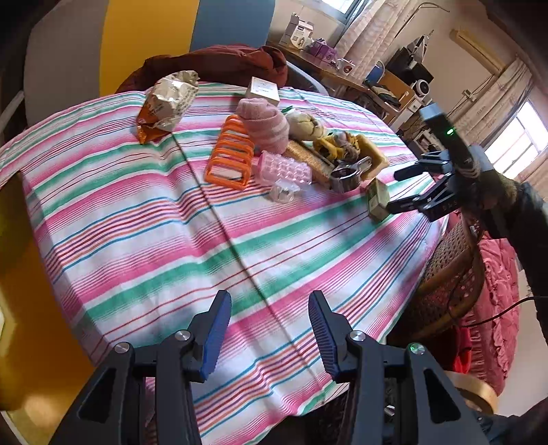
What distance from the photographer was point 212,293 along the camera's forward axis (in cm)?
16.8

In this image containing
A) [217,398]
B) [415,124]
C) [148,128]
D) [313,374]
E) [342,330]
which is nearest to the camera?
[342,330]

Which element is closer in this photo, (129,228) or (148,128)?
(129,228)

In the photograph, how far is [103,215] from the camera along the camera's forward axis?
6.06 inches

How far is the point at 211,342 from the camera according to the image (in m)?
0.076

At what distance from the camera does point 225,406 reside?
121 mm

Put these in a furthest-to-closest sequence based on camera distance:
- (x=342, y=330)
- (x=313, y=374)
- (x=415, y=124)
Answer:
1. (x=415, y=124)
2. (x=313, y=374)
3. (x=342, y=330)

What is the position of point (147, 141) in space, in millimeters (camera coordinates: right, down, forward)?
(-158, -122, 216)

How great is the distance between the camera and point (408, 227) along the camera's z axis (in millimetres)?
339

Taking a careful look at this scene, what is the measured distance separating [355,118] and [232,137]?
1.583ft

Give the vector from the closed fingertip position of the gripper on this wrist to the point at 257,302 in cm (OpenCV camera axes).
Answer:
(-1.2, 2.2, 4.4)

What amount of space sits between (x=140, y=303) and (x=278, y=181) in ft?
0.611

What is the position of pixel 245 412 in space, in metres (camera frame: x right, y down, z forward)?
(-0.020, 0.141, 0.124)

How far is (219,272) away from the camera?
178mm

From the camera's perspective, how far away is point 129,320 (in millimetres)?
127

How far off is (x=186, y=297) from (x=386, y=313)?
23.3 centimetres

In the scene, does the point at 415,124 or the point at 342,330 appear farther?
the point at 415,124

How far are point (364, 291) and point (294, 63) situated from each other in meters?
1.141

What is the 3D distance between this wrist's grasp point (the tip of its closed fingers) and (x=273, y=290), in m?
0.055

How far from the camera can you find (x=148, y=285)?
0.146 m

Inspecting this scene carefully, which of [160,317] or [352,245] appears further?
[352,245]

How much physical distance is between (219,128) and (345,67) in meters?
1.161

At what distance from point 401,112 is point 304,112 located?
71.38 inches

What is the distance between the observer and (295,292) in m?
0.191

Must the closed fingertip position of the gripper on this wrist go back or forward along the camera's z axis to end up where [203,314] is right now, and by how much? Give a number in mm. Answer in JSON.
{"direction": "back", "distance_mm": 41}

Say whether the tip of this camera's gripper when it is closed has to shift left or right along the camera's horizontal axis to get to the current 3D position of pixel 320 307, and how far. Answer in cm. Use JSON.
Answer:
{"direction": "right", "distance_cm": 2.5}

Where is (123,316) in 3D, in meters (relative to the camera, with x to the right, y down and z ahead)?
(-0.116, 0.063, 0.126)
